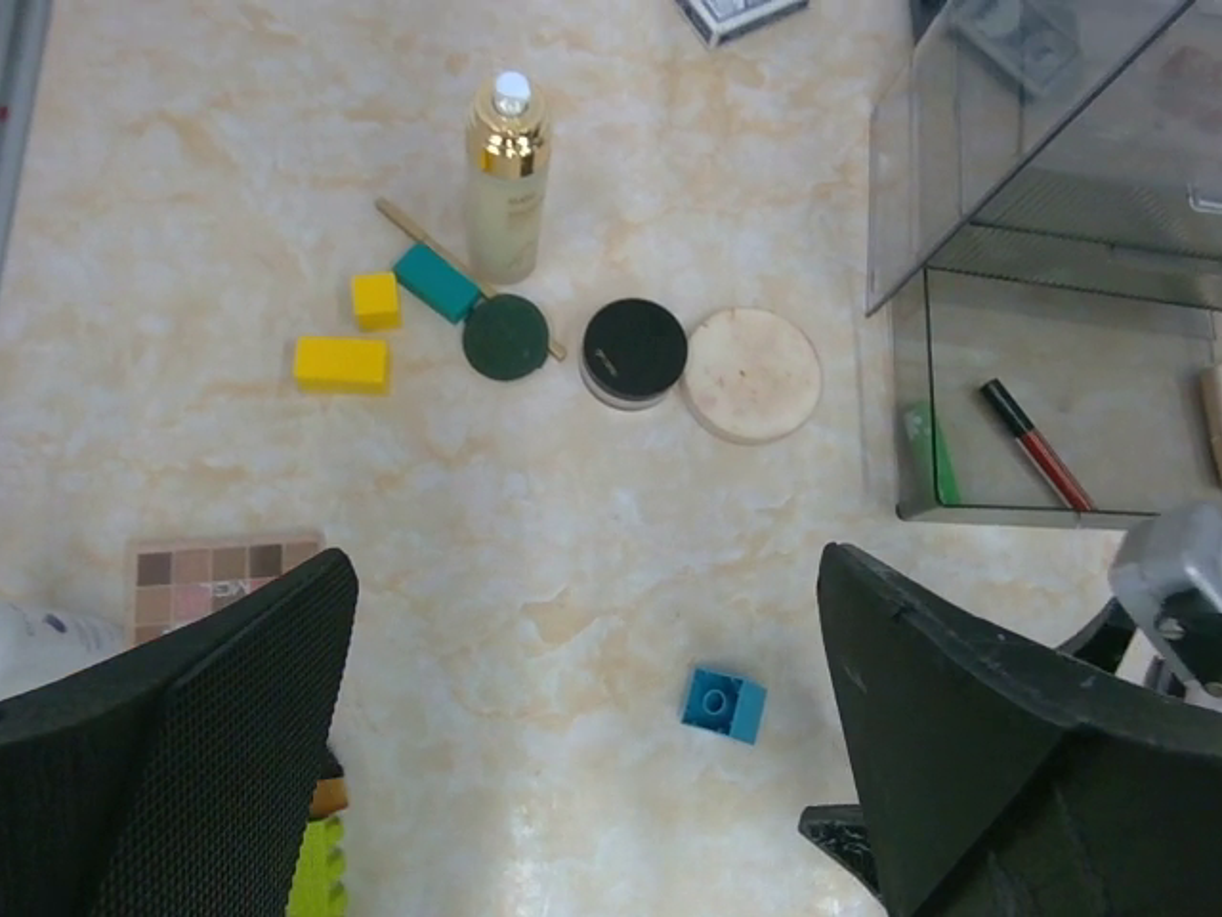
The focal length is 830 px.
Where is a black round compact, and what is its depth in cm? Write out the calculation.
Position in the image: (634, 354)
Opposite edges: (591, 393), (671, 313)
Span in pixels = sqrt((671 - 591)^2 + (393 - 313)^2) = 113 px
Real span ≈ 6.8 cm
Distance = focal length * real span / span in pixels = 830 * 6.8 / 113 = 49.9 cm
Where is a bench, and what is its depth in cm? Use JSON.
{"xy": [205, 174], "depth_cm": 51.1}
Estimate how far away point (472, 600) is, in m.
0.461
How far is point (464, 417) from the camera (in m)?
0.489
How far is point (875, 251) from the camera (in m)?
0.551
